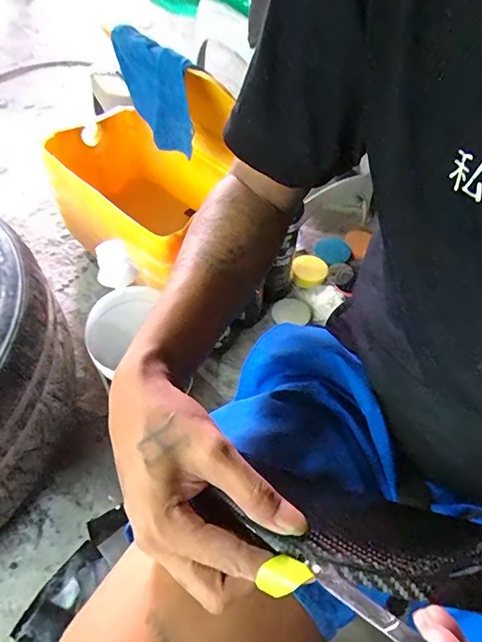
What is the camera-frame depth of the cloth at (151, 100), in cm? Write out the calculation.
Edge pixels: (141, 34), (189, 158)
True size across the line of sight ≈ 21.3 cm
Size in pixels = sqrt((189 - 141)^2 + (158 - 34)^2) = 133 px
Focal length ≈ 440 px
Distance = focal length * true size / size in pixels = 440 * 21.3 / 133 = 70.5 cm
